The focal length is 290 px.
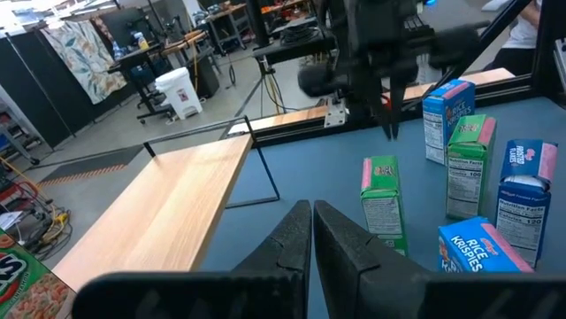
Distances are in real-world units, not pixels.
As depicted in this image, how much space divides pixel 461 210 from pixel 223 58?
18.265 ft

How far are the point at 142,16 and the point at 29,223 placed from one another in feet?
9.081

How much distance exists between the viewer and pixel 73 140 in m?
4.625

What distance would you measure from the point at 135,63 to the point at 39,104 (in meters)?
1.884

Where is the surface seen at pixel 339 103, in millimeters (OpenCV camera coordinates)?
(144, -158, 770)

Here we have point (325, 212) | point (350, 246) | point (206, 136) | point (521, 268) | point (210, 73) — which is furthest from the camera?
point (210, 73)

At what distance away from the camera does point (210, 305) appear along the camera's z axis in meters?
0.036

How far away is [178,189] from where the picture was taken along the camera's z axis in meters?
0.396

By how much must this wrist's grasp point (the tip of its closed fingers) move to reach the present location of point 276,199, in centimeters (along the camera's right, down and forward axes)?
(-2.7, 5.2, 43.8)

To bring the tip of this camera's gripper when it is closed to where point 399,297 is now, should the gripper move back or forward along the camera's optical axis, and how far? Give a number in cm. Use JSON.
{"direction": "back", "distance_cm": 6.8}

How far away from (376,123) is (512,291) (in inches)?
25.83

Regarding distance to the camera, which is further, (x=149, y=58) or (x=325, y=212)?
(x=149, y=58)

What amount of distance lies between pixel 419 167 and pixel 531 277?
0.509 m

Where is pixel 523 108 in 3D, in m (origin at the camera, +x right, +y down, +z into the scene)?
(0.459, -0.104, 0.547)

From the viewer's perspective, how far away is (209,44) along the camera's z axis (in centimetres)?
491.1

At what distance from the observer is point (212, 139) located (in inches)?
117.51

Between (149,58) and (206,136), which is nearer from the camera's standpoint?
(206,136)

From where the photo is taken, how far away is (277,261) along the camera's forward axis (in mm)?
62

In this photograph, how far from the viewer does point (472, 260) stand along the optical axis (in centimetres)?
21.2

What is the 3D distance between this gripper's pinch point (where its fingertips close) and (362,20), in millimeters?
226

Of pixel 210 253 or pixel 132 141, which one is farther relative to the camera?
pixel 132 141

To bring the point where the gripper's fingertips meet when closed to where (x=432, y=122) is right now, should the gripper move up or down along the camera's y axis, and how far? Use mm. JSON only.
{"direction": "up", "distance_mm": 82}

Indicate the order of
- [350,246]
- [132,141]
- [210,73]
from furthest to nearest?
1. [210,73]
2. [132,141]
3. [350,246]

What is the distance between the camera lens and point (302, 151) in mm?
667

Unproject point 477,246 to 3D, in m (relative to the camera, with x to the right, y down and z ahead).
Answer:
(0.148, 0.065, 0.219)

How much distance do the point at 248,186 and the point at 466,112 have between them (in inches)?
16.73

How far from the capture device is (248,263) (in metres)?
0.061
